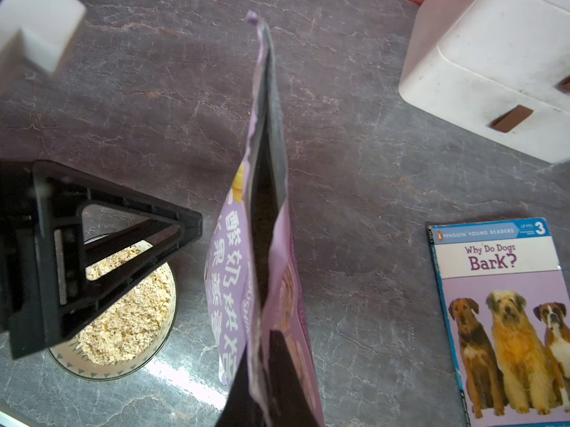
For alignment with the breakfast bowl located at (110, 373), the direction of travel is left.
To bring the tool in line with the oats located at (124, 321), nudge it left.
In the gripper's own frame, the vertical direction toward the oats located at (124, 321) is down.
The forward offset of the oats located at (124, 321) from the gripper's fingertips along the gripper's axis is 9 centimetres.
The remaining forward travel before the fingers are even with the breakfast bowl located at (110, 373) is 6 centimetres.
